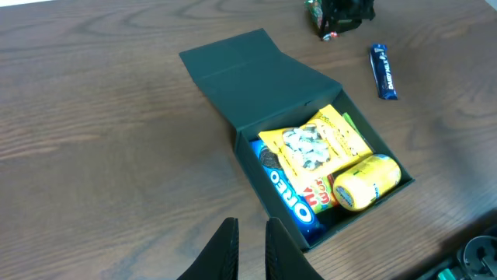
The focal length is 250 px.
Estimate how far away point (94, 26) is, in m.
0.508
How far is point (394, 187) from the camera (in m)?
0.374
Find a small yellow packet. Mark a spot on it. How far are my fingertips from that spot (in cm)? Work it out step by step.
Where the fingertips would meet: at (247, 229), depth ~ 9.5 cm
Small yellow packet: at (318, 148), depth ~ 40.2 cm
Ahead = object depth - fingertip depth = 40.2 - 9.5 = 30.7 cm
Right of the fingertips ~ 11.0 cm
Down from the fingertips ~ -2.1 cm
Straight-line distance = sqrt(ahead**2 + right**2 + down**2) = sqrt(30.7**2 + 11.0**2 + (-2.1)**2) = 32.7 cm
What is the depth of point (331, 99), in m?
0.441
